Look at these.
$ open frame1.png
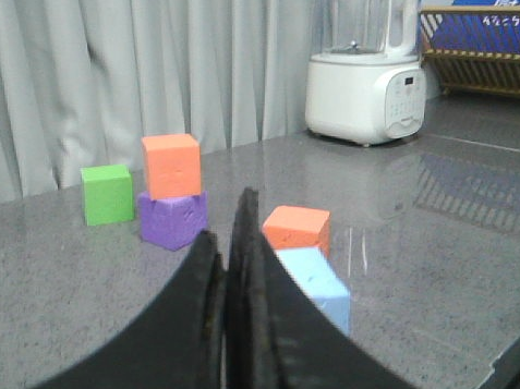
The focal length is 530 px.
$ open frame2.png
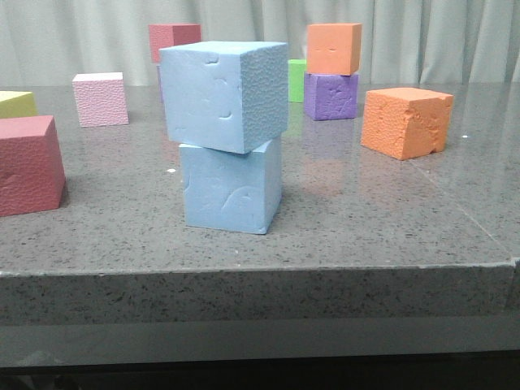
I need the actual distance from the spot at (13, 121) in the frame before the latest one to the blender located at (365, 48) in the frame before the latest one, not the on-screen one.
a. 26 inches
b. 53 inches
a.
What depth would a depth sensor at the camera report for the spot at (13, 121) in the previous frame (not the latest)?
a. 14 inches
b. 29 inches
b.
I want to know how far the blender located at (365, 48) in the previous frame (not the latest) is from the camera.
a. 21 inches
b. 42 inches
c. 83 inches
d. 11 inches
b.
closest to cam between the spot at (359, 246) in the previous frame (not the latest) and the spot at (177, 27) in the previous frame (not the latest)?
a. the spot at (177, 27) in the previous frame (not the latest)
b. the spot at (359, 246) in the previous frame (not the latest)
b.
